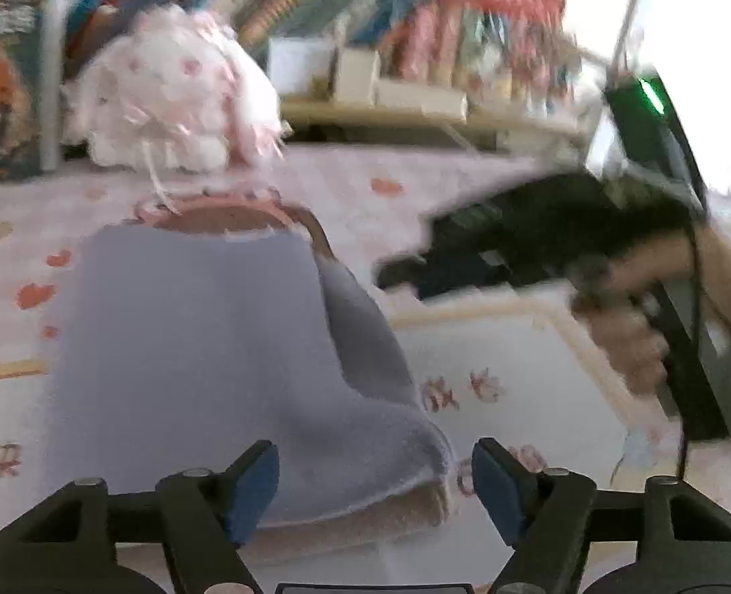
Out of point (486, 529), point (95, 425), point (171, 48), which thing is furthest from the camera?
point (171, 48)

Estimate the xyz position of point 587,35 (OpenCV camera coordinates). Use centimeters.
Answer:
(33.6, -40.9, 63.9)

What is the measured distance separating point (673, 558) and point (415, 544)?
187 mm

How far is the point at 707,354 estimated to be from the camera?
18.8cm

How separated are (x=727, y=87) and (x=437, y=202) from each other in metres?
1.113

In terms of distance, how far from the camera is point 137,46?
412mm

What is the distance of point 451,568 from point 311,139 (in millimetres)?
572

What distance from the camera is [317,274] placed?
0.970 feet

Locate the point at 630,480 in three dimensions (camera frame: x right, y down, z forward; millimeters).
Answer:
(167, 113, 267)

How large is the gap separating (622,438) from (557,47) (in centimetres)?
57.2

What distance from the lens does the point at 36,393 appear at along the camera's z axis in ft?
0.840

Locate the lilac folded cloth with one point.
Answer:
(215,363)

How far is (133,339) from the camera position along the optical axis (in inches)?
9.93

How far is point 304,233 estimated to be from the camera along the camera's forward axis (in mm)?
429

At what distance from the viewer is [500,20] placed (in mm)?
612

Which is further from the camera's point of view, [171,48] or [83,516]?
[171,48]

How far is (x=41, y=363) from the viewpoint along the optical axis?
0.274m

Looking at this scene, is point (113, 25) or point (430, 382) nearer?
point (430, 382)
